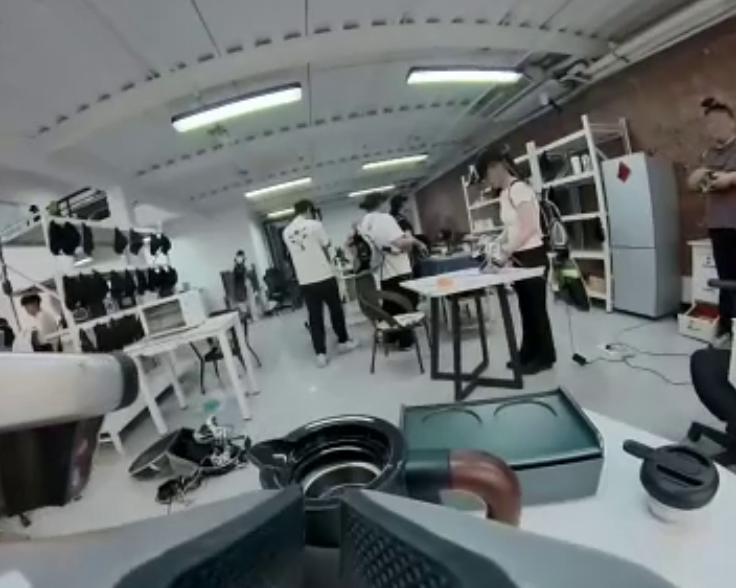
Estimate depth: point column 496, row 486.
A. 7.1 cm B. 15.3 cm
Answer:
B.
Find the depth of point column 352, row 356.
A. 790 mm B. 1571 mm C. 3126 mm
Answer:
C.
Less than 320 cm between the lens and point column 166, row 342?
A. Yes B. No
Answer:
A.
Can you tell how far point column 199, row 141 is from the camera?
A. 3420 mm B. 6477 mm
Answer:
A.
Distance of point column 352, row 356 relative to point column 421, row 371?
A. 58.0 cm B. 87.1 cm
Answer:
B.
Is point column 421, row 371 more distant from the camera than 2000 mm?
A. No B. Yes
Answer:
B.
